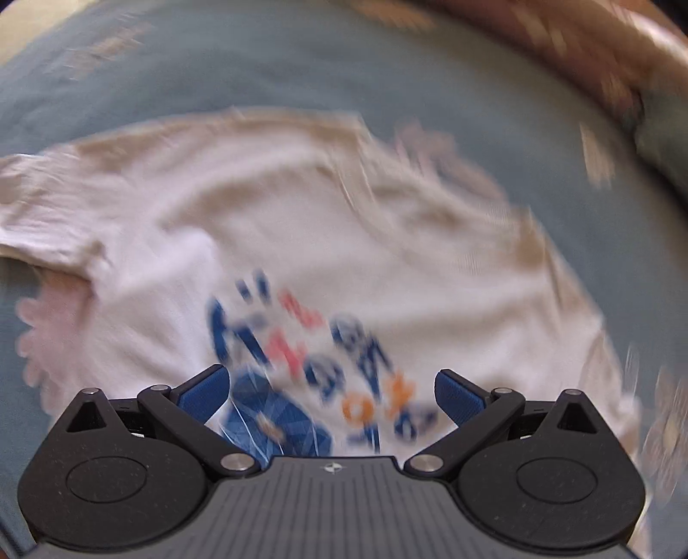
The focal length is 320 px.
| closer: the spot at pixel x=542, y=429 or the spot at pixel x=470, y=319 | spot at pixel x=542, y=429 |
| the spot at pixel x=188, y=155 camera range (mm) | 220 |
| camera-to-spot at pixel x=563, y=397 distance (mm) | 74 |
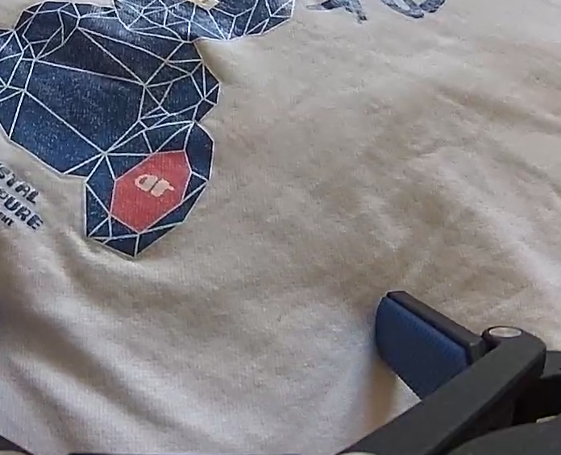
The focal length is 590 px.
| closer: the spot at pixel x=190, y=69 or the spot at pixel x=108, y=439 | spot at pixel x=108, y=439 |
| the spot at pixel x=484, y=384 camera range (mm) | 80 |
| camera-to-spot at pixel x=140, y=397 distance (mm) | 132 |
